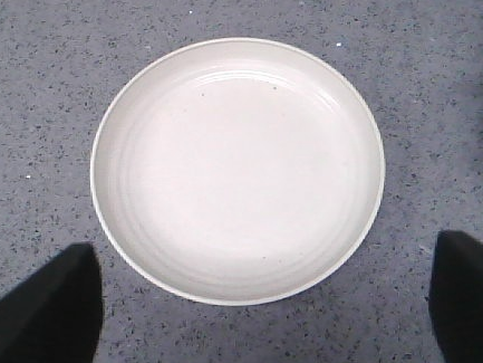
Estimate the white plate's real width, not how big it looks in the image. [centimetres]
about 19.1cm

How far away from the viewer does the white plate sit (centimetres)?
about 38.4cm

